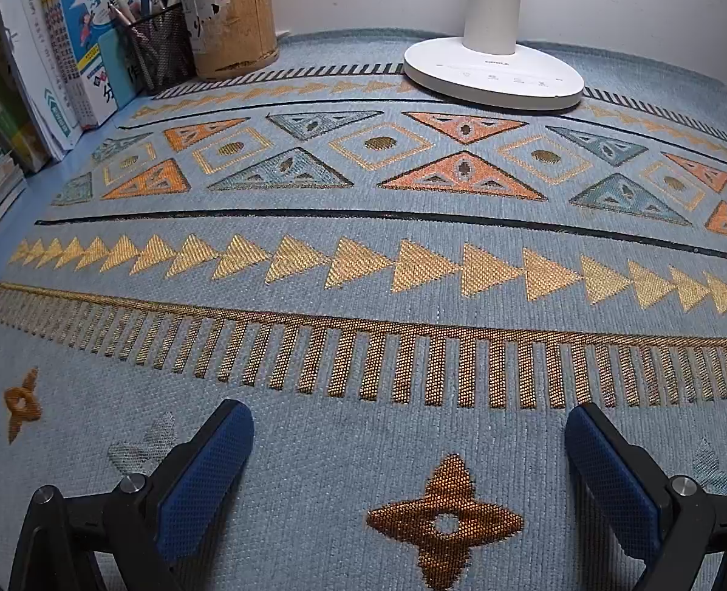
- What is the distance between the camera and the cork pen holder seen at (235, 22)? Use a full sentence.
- From the viewpoint of this photo, the cork pen holder seen at (235, 22) is 28.8 cm away.
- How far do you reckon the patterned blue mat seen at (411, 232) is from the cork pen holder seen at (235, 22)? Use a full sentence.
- The 3D distance between the patterned blue mat seen at (411, 232) and the cork pen holder seen at (235, 22) comes to 31.5 cm.
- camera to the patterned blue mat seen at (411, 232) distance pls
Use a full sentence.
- Looking through the camera, the patterned blue mat seen at (411, 232) is about 17.0 cm away.
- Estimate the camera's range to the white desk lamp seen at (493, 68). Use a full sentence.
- The white desk lamp seen at (493, 68) appears at a camera distance of 25.7 cm.
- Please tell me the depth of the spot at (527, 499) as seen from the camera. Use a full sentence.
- Seen from the camera, the spot at (527, 499) lies at a depth of 9.8 cm.
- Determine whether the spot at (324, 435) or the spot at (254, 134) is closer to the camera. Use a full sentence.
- In the depth comparison of the spot at (324, 435) and the spot at (254, 134), the closer one is the spot at (324, 435).
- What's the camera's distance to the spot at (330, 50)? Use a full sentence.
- The spot at (330, 50) lies at roughly 34.7 cm from the camera.
